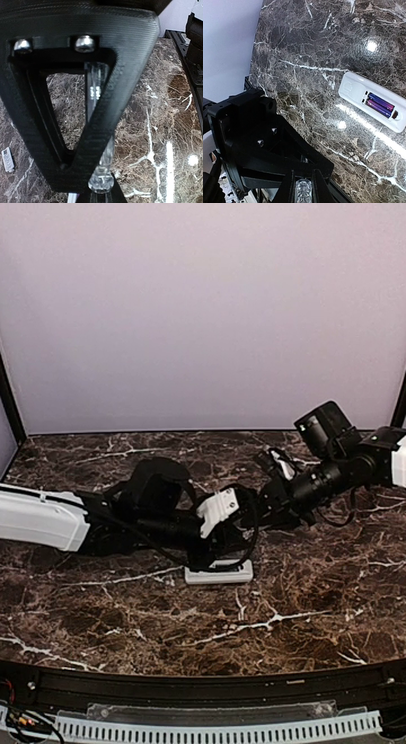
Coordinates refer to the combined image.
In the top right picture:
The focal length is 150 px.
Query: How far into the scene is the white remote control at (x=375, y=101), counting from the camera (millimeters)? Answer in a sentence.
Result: In this image, the depth of the white remote control at (x=375, y=101) is roughly 201 millimeters.
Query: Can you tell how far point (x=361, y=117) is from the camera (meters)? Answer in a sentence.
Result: From the lens, point (x=361, y=117) is about 0.243 meters away.
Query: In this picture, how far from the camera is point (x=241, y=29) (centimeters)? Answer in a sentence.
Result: In this image, the depth of point (x=241, y=29) is roughly 55.1 centimeters.
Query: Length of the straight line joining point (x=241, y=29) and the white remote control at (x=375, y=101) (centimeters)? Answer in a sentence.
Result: Taking depth into account, point (x=241, y=29) and the white remote control at (x=375, y=101) are 61.3 centimeters apart.
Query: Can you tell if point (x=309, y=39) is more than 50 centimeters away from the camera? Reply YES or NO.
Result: NO
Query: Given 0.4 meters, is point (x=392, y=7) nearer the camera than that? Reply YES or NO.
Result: YES
